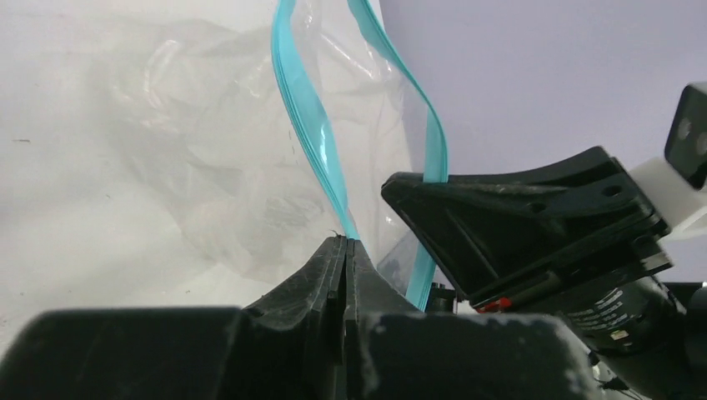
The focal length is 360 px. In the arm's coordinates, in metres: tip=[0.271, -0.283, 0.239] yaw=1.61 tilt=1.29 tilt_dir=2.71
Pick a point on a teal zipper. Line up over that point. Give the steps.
Teal zipper: at (304, 133)
Spot straight below the gripper: (100, 246)
Offset right in the image ≈ 0.018 m
Offset up in the image ≈ 0.060 m
Image right, in the arm's axes = (cos(yaw), sin(yaw)) = (cos(1.61), sin(1.61)) = (-0.039, 0.999)
Image up, in the arm's axes = (-sin(yaw), cos(yaw)) = (-0.999, -0.039)
Move = offset right * image right + offset up * image up = 0.018 * (-0.039, 0.999) + 0.060 * (-0.999, -0.039) = (-0.061, 0.016) m
Target = tip + move = (0.271, -0.283) + (-0.061, 0.016) = (0.210, -0.267) m
Length of the move = sqrt((-0.061)^2 + 0.016^2) = 0.063 m
Lined up already (within 0.02 m)? 0.063 >= 0.02, so no
